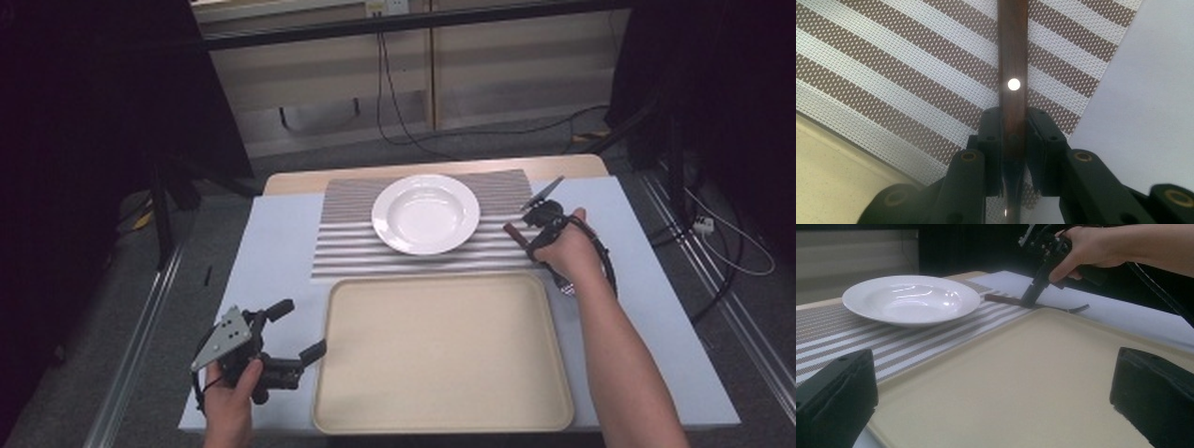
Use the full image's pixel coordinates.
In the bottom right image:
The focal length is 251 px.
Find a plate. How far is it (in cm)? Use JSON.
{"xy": [911, 298], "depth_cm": 45.4}
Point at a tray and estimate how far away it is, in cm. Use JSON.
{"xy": [1024, 394], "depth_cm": 26.0}
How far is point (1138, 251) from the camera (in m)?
0.36
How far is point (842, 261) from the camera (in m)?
1.48
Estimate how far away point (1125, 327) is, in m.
0.44
